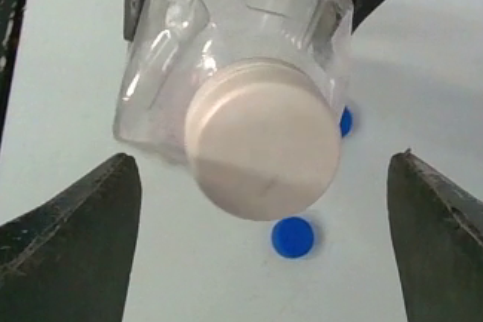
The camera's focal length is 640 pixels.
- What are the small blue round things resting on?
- The small blue round things are resting on a pale, smooth surface.
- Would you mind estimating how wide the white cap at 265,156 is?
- About 38 millimetres.
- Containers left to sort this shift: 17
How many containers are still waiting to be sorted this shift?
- There are 17 containers left to sort this shift.
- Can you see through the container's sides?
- Yes, they're clear.
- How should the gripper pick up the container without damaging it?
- Grip it gently so it isn't crushed.
